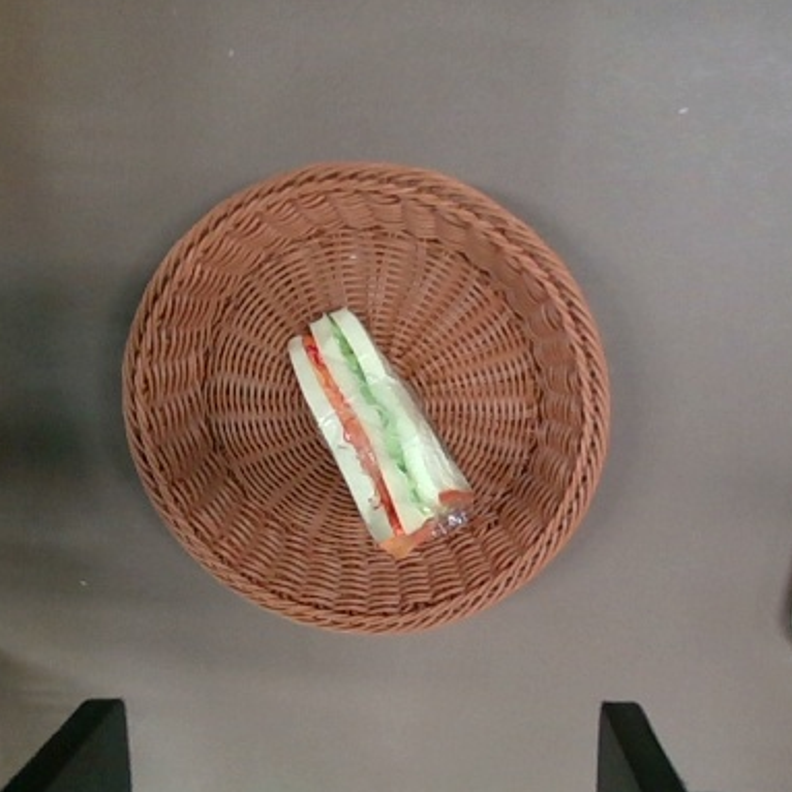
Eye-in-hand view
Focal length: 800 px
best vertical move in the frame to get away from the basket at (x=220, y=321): down
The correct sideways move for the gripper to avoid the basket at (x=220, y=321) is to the right.
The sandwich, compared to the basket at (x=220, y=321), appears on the right side in the image.
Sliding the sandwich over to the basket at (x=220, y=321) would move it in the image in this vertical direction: up.
